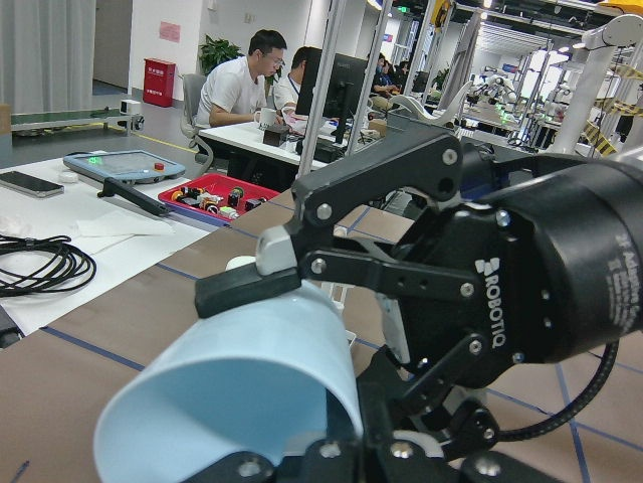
the point at <182, 360> further than 8.5 centimetres from cam
yes

Could you tell me how far apart the point at <198, 97> and the point at <291, 399> really are?
The distance is about 295.9 centimetres.

At what distance from the camera does the point at <424, 214> appear?
Roughly 18.3 centimetres.

how far away is the point at <26, 180> from the camera in this shot
Looks like 118.7 centimetres.

I want to know how far the point at <229, 179> is from the point at <26, 180>.
Roughly 54.1 centimetres.

How much more distant than the point at <291, 399> is the point at <229, 179>?
Close to 127.0 centimetres.

Estimate the real-world distance between the point at <424, 214> and the point at <182, 360>.
Best guess: 10.4 centimetres.

